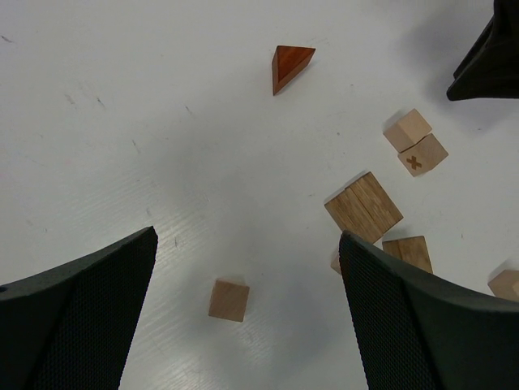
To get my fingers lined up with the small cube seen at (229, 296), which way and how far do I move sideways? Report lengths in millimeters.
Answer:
Left by 19 millimeters
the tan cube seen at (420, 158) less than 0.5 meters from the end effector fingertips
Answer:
Yes
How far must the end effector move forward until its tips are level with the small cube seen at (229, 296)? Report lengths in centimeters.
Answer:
2.6 centimeters
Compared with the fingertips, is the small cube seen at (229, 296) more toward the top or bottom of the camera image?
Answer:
Bottom
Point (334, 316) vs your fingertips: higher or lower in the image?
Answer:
Lower
